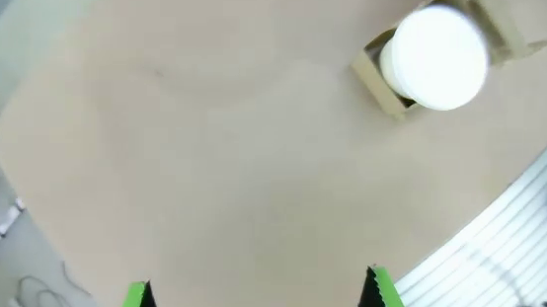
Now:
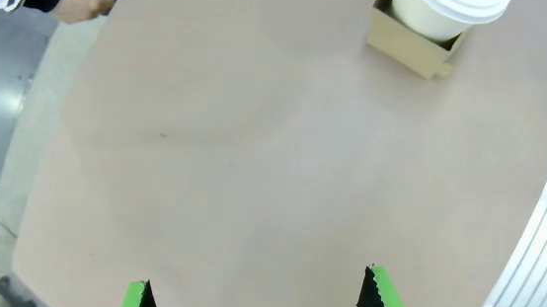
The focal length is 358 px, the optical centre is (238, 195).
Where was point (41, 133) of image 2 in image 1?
[41, 6]
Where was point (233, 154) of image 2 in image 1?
[207, 112]
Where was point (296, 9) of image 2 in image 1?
[307, 14]
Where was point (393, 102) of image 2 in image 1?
[350, 122]
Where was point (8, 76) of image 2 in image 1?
out of view
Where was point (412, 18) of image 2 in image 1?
[389, 74]
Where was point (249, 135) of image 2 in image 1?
[225, 102]
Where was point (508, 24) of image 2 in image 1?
[481, 102]
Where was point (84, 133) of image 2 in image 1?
[89, 46]
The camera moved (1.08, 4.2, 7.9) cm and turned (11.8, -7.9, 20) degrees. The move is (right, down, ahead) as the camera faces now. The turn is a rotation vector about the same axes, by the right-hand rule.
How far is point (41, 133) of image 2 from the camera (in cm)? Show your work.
Match in image 1: (41, 6)
Lens distortion: too large to triangulate
Depth ~ 156.4 cm
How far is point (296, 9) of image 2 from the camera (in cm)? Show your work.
Match in image 1: (307, 14)
Lens distortion: too large to triangulate
Depth ~ 37.9 cm
